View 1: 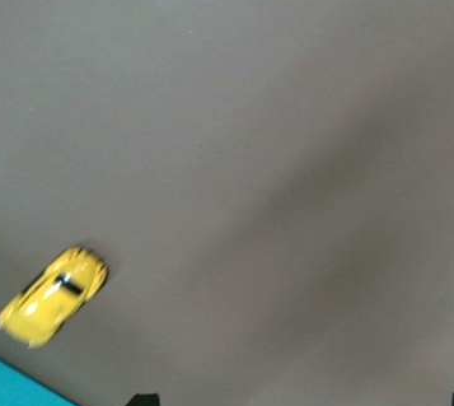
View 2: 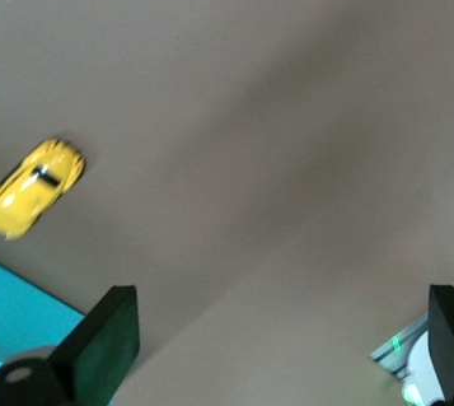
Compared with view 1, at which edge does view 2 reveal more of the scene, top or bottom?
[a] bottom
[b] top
a
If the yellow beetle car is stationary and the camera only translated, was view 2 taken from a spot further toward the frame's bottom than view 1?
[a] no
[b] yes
b
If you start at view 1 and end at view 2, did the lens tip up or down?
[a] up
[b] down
b
